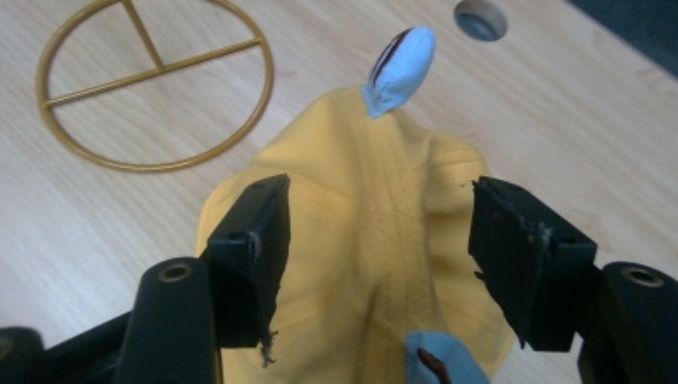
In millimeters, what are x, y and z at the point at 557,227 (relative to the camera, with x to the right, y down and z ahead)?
(42, 7, 72)

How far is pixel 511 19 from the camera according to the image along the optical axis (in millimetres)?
334

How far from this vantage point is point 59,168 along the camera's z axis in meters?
0.243

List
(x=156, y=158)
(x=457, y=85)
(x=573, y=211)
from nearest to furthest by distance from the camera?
(x=156, y=158), (x=573, y=211), (x=457, y=85)

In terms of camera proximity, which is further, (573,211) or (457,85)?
(457,85)

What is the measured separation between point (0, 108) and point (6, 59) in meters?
0.039

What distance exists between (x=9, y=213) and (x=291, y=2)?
0.249 metres

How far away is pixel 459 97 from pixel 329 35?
11.6 cm

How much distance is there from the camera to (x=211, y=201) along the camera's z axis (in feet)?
0.763

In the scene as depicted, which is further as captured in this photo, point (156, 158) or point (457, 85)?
point (457, 85)

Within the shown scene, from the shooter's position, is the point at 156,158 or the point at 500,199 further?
the point at 156,158

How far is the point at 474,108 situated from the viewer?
296mm

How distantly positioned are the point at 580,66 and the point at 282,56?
0.258m

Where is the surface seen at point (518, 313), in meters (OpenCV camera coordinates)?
(0.037, 0.025, 0.078)

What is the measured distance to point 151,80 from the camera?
273 mm

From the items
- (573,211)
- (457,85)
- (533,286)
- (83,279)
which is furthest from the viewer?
(457,85)

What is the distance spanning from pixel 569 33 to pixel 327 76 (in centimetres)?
23.1

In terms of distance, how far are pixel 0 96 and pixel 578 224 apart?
413 millimetres

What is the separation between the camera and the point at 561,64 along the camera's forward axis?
323 millimetres

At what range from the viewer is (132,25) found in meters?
0.286

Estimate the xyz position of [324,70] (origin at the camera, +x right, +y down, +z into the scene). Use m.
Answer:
(-0.011, -0.095, 0.293)

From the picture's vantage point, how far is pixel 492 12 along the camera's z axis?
1.110ft

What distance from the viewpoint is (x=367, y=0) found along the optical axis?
0.321 metres
